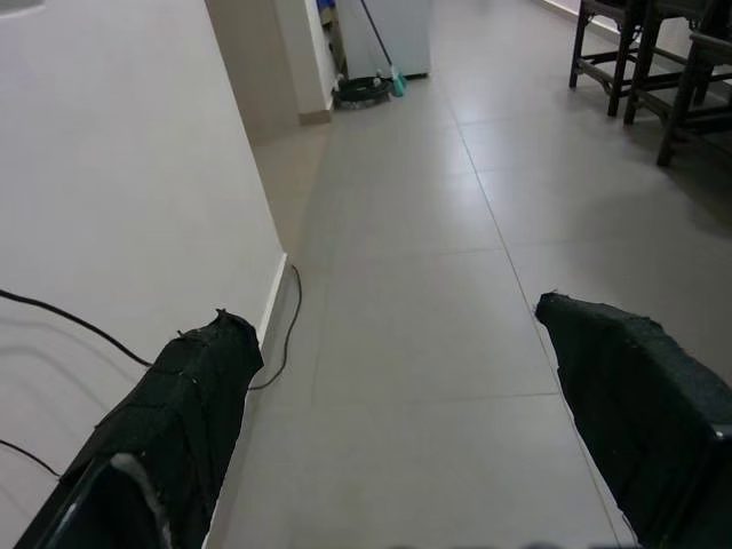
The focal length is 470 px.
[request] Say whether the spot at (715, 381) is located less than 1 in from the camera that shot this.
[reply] No.
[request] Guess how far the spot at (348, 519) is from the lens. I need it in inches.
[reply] Maybe 35 in.
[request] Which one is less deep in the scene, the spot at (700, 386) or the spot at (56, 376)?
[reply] The spot at (700, 386) is nearer.
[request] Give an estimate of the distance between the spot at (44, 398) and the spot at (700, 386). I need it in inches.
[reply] roughly 25 in
